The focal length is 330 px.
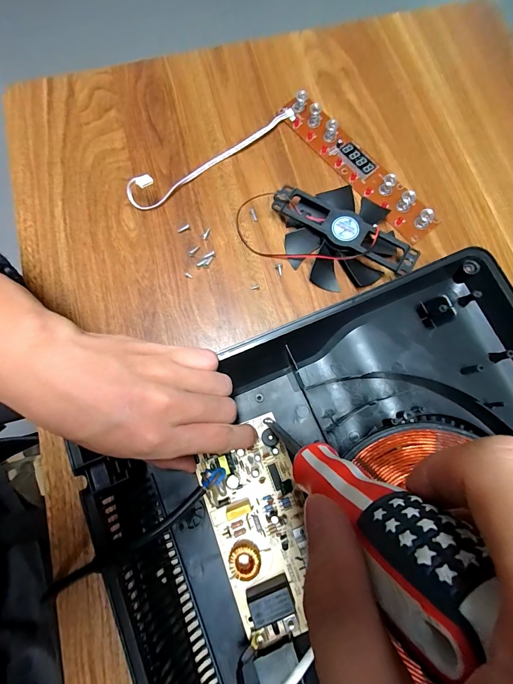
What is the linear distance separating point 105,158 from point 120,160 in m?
0.015

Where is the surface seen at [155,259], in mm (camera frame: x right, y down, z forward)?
(-98, -79, 317)

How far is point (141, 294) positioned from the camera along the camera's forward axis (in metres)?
0.309

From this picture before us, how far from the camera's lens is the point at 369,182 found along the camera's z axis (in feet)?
1.104

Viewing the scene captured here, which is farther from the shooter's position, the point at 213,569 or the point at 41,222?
the point at 41,222

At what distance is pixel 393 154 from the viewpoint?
1.151ft

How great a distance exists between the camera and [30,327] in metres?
0.188

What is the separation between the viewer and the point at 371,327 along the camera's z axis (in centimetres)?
26.4

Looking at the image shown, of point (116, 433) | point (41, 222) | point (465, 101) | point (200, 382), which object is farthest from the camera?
point (465, 101)

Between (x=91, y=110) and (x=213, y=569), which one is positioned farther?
(x=91, y=110)

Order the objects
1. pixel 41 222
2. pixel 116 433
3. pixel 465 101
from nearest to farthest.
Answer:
pixel 116 433 < pixel 41 222 < pixel 465 101

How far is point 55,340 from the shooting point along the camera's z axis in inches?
7.56

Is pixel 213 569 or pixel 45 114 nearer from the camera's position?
pixel 213 569

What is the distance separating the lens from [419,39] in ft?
1.262

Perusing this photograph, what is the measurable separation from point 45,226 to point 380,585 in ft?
1.263

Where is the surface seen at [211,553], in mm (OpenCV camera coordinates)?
(-33, 155, 240)

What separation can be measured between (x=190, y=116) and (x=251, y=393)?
310 millimetres

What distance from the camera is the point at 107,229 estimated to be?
1.067 feet

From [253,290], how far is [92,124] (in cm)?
25.8

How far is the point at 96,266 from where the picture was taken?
0.315 meters

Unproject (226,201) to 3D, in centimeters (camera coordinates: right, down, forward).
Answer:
(-3.0, -14.3, 33.4)

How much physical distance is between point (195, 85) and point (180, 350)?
0.335m

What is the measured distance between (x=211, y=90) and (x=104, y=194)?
171mm
